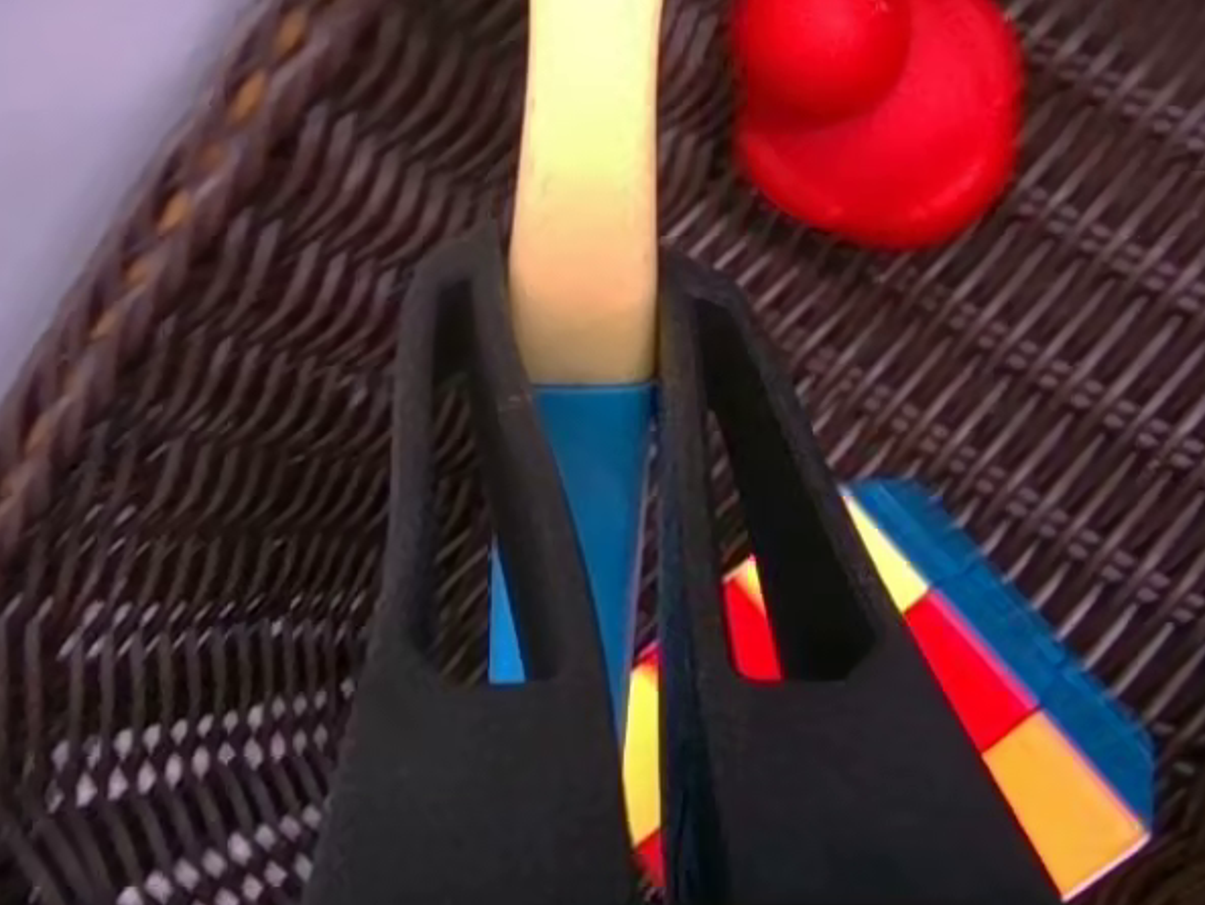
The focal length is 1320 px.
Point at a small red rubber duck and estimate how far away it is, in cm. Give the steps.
Position in the image: (870, 45)
Edge pixels: (733, 57), (1017, 143)
Apparent size = √((1017 − 733)² + (143 − 57)²) = 297 px
Actual size ≈ 4.7 cm
Depth = focal length × actual size / apparent size = 1320 × 4.7 / 297 = 20.9 cm
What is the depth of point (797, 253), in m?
0.240
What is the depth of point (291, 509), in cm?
24.2
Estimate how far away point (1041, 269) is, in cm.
22.1
